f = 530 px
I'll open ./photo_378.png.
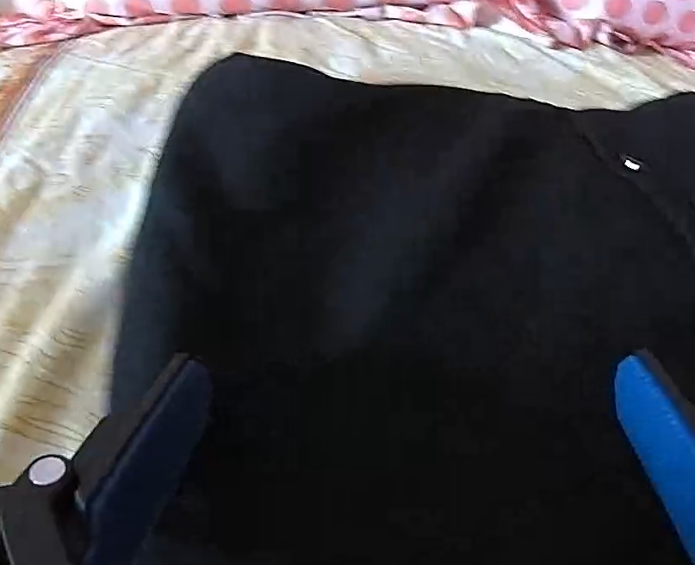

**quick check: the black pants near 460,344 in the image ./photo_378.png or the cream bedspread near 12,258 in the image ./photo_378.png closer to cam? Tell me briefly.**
The black pants, I think.

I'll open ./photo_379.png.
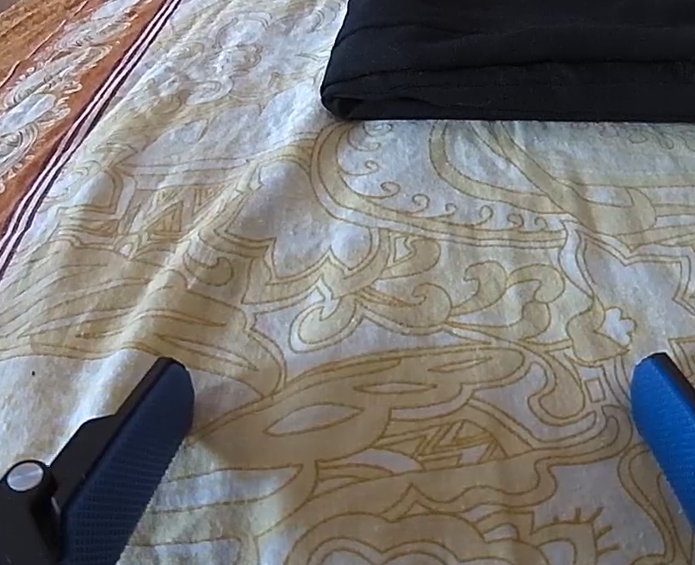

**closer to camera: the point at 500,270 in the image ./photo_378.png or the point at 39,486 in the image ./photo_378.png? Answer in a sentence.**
The point at 39,486 in the image ./photo_378.png sits closer.

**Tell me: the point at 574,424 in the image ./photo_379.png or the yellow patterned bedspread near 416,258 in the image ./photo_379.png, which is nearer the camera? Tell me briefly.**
the point at 574,424 in the image ./photo_379.png

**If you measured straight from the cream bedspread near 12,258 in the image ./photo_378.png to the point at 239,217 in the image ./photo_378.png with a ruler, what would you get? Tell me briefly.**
Just about 101 mm.

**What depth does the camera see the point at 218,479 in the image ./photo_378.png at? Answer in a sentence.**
I'd say 125 mm.

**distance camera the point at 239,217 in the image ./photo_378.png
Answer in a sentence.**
It's 178 mm away.

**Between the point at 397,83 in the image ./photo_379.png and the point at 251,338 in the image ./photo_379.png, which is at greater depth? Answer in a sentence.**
The point at 397,83 in the image ./photo_379.png is further.

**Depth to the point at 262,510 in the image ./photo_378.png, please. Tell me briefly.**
Approximately 121 mm.

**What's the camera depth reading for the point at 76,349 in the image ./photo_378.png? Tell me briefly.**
157 mm, roughly.

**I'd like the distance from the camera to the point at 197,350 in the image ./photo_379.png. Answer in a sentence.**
The depth is 126 mm.

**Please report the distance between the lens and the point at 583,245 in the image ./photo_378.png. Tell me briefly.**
Roughly 174 mm.

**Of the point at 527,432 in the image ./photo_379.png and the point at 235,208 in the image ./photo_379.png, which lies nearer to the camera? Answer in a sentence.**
That's the point at 527,432 in the image ./photo_379.png.

